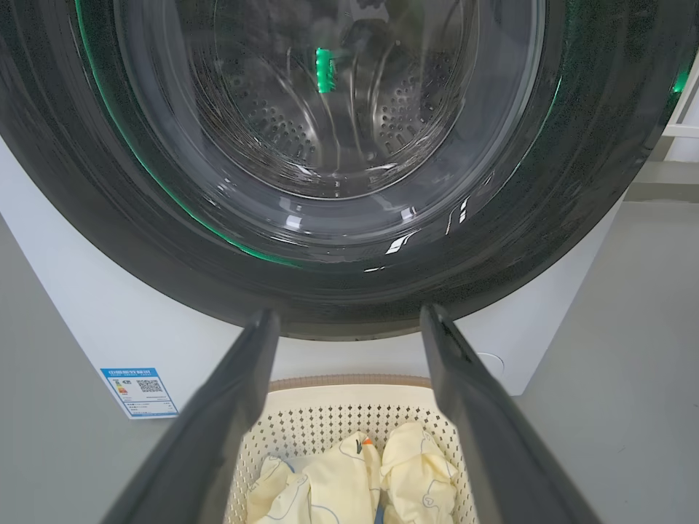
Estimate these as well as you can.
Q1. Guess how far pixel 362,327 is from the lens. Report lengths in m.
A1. 0.357

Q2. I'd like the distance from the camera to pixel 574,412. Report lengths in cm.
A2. 53.1

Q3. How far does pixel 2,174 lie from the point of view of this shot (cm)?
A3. 27.9

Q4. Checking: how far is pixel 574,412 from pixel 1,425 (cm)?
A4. 83.4

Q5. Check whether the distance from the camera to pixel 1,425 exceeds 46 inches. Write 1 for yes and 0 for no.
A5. 0

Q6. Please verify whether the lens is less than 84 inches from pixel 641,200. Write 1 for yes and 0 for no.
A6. 1

